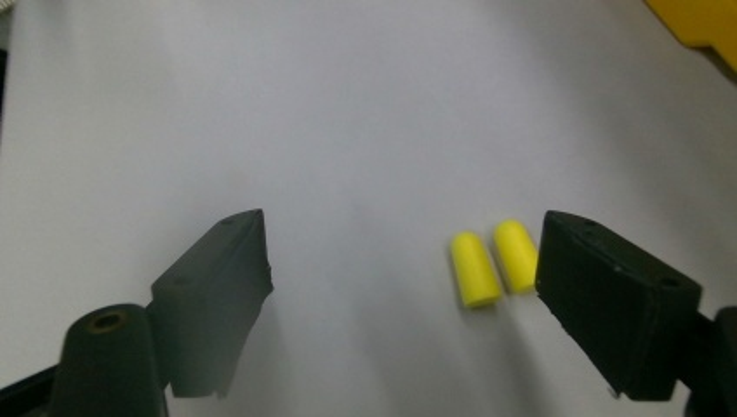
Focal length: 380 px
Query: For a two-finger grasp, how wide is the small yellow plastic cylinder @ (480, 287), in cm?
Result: around 1.1cm
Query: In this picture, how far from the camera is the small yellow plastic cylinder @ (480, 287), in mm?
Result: around 119mm
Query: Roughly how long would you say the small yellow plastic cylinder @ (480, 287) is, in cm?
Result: around 2.5cm
